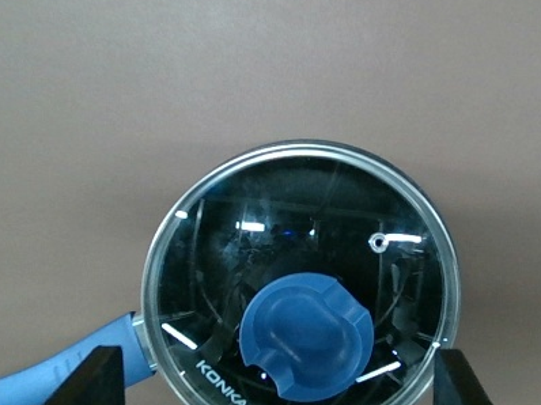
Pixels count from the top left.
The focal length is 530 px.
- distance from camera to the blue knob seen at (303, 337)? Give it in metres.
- 0.243 m.
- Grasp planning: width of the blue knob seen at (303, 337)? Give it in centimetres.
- 6.1 cm.
